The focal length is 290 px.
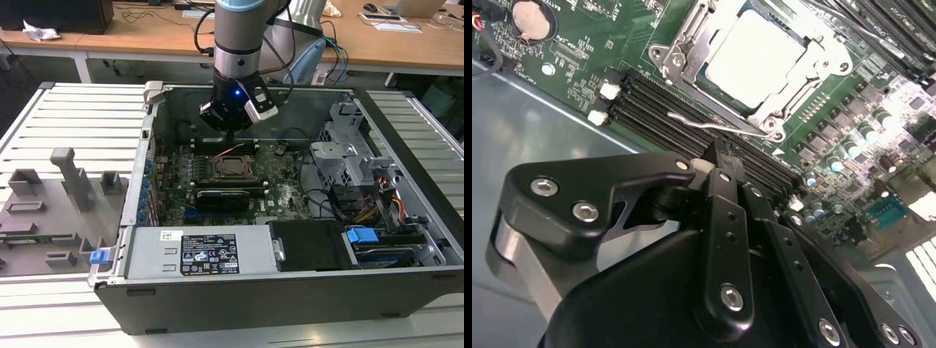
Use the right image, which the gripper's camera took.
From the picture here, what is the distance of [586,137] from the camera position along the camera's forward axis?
7.29 inches

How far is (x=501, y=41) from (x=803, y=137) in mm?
197

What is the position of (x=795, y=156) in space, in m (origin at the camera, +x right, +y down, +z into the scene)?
(0.065, -0.012, 0.202)

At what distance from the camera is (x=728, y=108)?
0.595 ft

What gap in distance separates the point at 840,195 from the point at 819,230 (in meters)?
0.038

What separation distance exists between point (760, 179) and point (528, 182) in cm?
16.7

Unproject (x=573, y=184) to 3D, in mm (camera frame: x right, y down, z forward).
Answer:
(-34, 3, 75)

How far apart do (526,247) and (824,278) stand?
0.299 feet

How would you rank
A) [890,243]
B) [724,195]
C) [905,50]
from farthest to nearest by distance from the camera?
[890,243] > [905,50] > [724,195]

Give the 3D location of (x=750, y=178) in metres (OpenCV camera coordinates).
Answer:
(0.036, 0.004, 0.213)

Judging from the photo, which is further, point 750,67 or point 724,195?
point 750,67

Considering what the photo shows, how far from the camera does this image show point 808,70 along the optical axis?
16.5 centimetres

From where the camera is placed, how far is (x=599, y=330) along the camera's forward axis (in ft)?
0.167

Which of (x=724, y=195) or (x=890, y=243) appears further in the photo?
(x=890, y=243)

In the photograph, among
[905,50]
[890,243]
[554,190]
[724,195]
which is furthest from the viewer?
[890,243]

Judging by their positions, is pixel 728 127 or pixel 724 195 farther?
pixel 728 127

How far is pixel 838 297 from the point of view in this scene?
9.3 centimetres

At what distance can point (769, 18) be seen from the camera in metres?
0.150

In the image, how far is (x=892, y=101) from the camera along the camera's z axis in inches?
6.89

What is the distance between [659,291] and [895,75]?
7.08 inches

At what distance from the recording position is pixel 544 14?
15.5 cm

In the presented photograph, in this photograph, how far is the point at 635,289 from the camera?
0.061 m

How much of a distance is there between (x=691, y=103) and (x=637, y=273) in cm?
13.8
